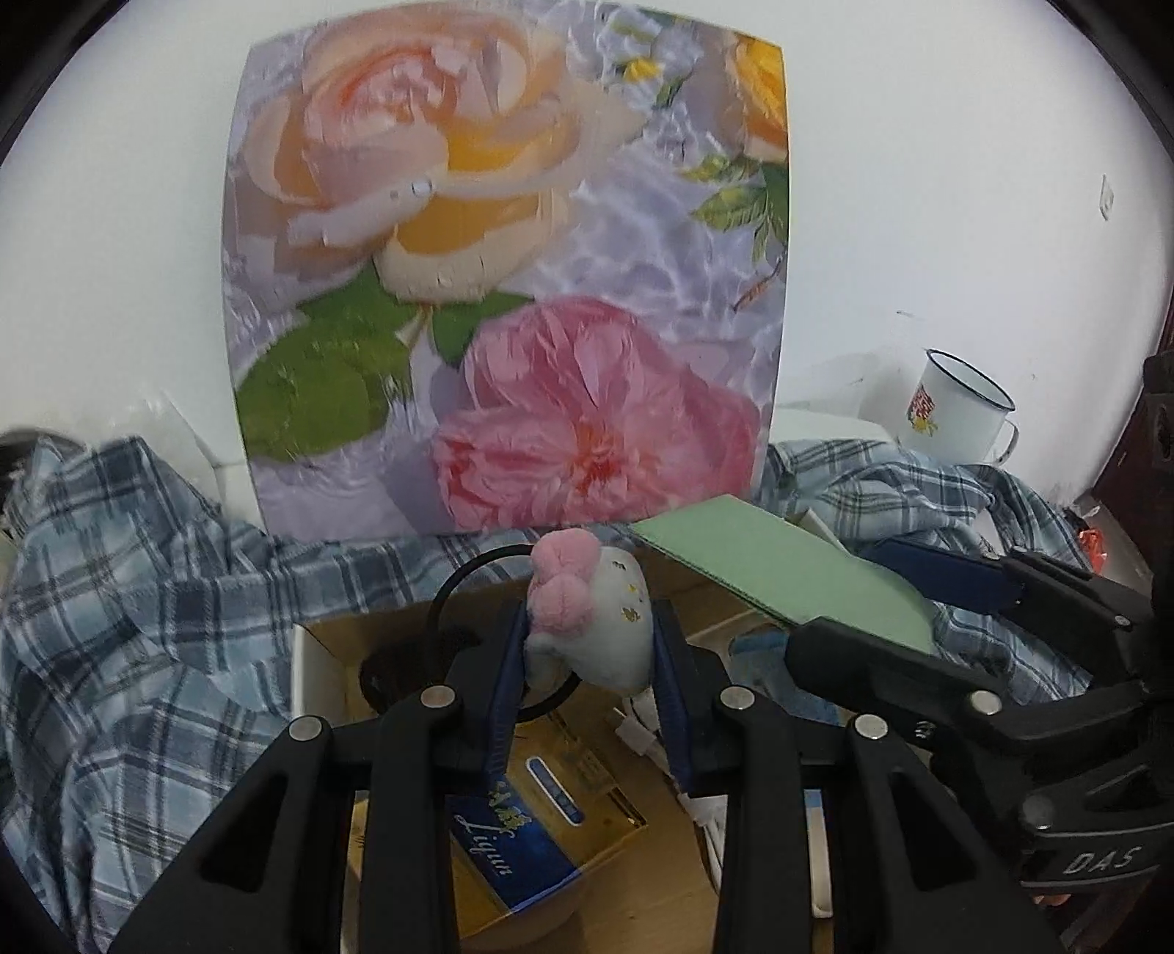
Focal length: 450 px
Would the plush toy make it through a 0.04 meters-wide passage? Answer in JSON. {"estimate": true}
